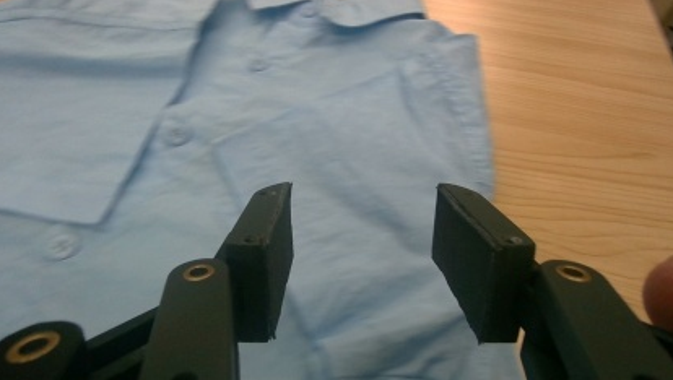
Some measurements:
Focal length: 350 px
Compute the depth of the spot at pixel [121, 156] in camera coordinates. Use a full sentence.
The spot at pixel [121, 156] lies at roughly 7.5 inches from the camera.
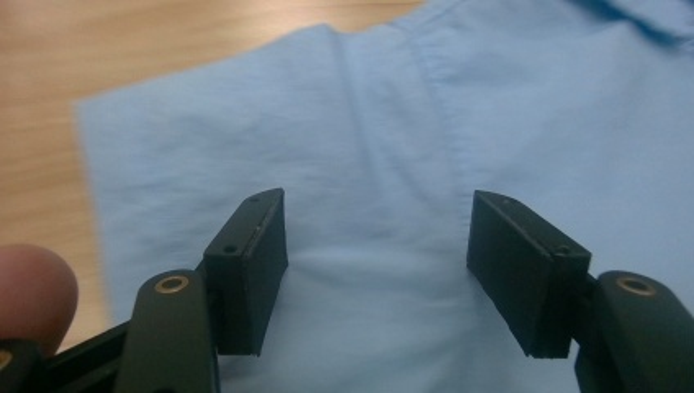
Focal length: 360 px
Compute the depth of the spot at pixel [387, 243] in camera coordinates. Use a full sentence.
The spot at pixel [387, 243] lies at roughly 5.5 inches from the camera.
